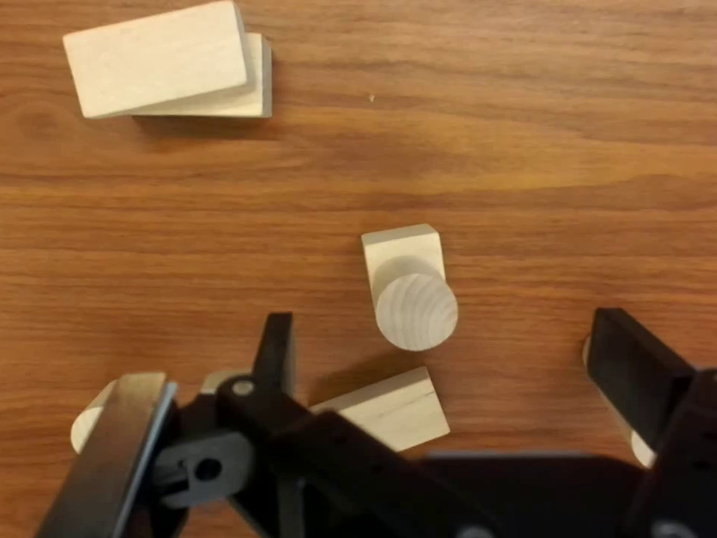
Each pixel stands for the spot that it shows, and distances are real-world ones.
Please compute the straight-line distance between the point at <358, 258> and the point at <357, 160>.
4.4 cm.
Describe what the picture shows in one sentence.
Several pale wooden blocks, some stacked, sit on a brown wood-grain surface, with a dark gripper across the bottom of the view.
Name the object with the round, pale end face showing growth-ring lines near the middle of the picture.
A wooden cylinder
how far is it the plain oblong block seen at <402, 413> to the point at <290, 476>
16.1 cm.
